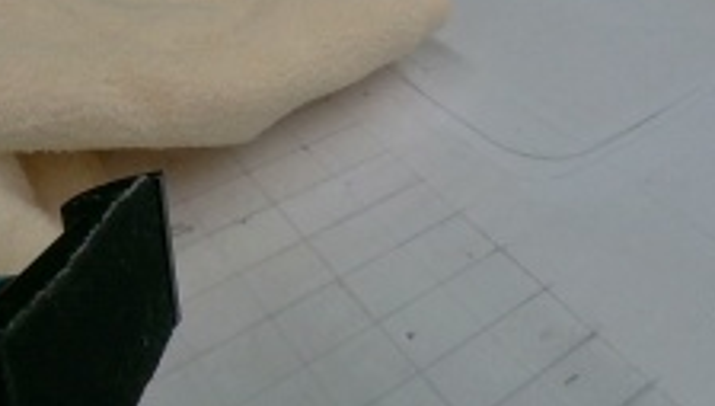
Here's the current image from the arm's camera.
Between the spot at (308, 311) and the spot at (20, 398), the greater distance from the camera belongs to the spot at (308, 311).
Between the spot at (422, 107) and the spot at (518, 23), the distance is 0.079 meters.
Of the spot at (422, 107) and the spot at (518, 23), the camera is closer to the spot at (422, 107).
